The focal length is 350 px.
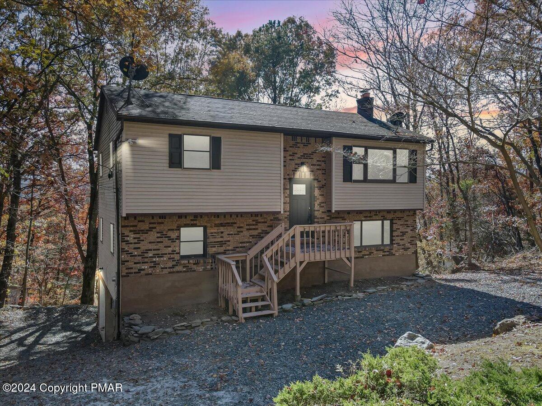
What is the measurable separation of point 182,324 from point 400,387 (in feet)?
22.3

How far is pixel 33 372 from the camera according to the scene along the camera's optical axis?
8.49 metres

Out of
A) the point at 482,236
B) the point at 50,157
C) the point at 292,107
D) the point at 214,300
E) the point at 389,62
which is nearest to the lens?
the point at 389,62

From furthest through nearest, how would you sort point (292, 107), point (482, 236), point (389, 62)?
1. point (482, 236)
2. point (292, 107)
3. point (389, 62)

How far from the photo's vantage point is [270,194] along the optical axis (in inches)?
464

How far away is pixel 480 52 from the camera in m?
6.11

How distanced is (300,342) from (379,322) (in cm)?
252

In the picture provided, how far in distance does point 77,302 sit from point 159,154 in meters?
17.7

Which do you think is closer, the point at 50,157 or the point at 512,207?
the point at 50,157

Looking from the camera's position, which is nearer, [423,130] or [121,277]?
[121,277]

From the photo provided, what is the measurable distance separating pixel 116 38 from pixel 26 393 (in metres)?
11.0

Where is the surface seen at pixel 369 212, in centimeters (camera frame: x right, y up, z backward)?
(385, -38, -1376)

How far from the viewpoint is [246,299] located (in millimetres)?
10914

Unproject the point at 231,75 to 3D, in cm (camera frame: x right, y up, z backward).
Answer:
(-290, 935, -2583)

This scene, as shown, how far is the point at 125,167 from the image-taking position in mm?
10078

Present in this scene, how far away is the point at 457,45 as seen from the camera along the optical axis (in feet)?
27.3

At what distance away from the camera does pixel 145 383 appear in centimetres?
673

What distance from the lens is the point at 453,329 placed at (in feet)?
29.1

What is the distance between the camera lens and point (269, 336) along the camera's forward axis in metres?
8.66

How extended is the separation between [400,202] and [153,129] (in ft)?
30.9

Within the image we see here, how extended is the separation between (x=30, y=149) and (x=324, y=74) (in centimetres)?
1985

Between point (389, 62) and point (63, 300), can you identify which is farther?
point (63, 300)

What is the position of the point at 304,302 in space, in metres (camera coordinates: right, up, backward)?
(1.07, -3.15, -11.16)
